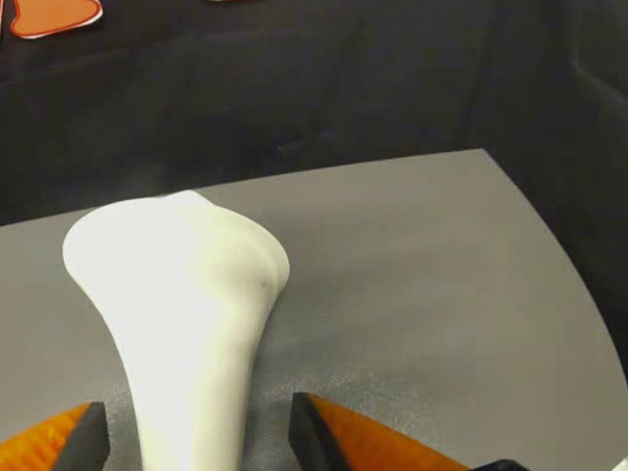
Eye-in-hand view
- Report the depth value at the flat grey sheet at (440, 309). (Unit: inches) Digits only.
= 11.0
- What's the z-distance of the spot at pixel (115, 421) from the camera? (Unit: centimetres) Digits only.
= 19.4
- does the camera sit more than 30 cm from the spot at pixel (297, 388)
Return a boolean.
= False
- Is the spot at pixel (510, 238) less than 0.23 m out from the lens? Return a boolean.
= False
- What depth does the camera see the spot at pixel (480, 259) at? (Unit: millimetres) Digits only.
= 318
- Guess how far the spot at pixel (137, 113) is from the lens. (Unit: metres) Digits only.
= 0.735
